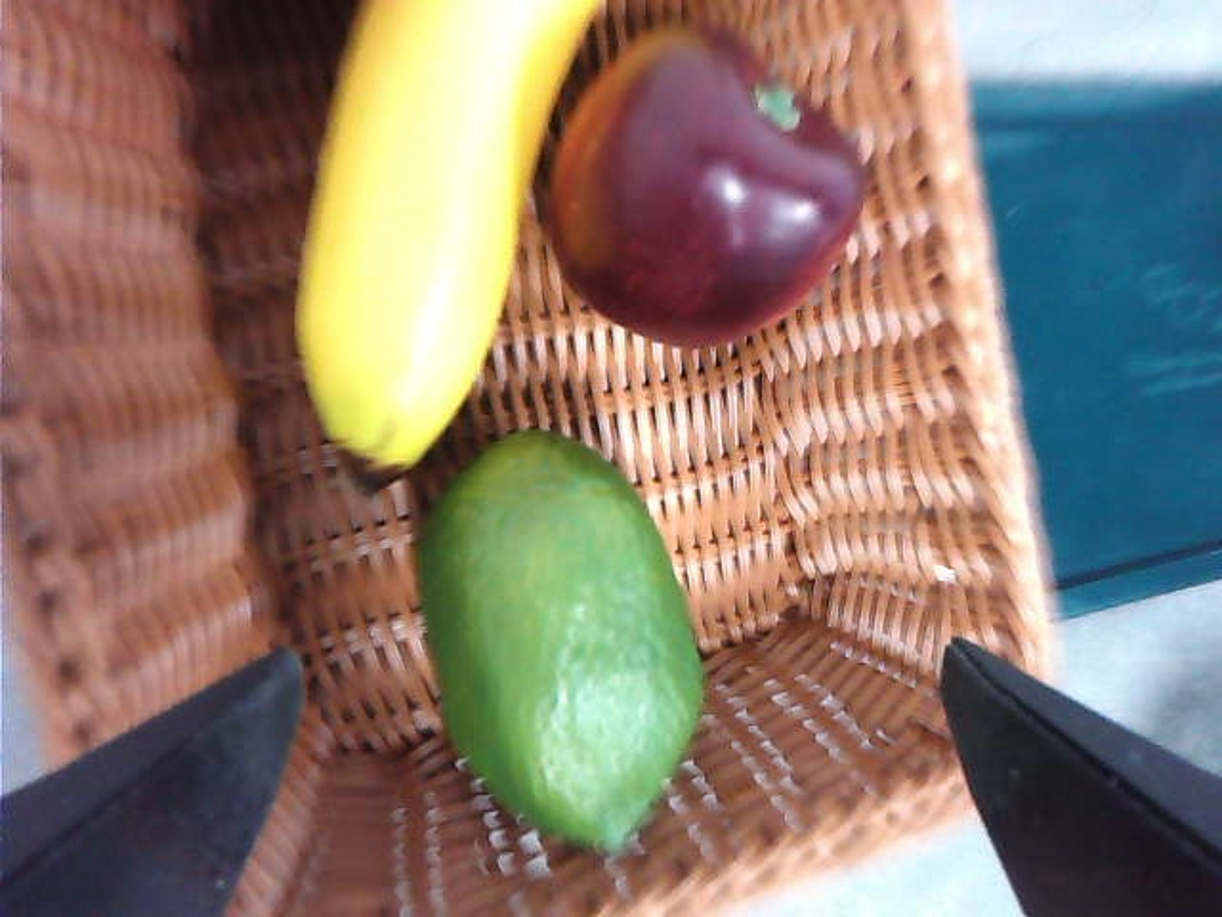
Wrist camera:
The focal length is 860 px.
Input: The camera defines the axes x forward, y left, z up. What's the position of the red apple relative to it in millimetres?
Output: [167, -16, 50]
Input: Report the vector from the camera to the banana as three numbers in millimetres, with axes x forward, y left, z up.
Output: [171, 35, 73]
